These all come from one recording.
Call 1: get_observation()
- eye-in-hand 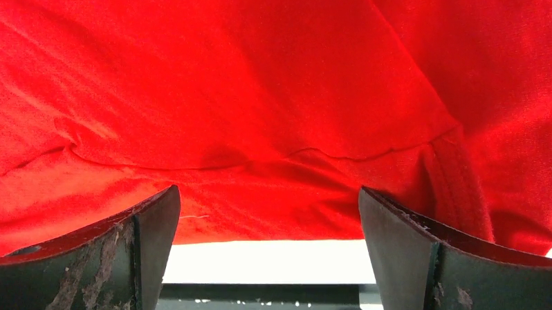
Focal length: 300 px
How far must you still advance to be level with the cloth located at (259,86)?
The forward offset of the cloth located at (259,86) from the gripper's fingertips along the gripper's axis is 0.022 meters.
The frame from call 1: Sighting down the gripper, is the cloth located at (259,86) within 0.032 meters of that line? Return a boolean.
false
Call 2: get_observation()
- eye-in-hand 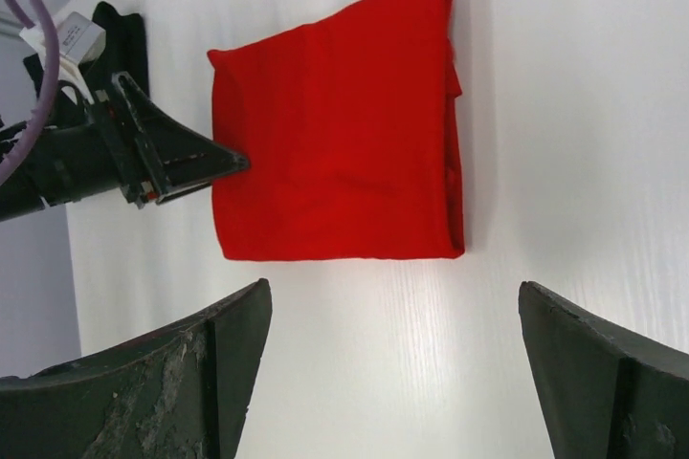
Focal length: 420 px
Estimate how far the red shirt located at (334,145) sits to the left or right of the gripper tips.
The sideways correction needed to align the end effector with the red shirt located at (334,145) is 0.058 meters left.
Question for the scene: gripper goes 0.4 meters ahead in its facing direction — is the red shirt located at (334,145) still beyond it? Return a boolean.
false
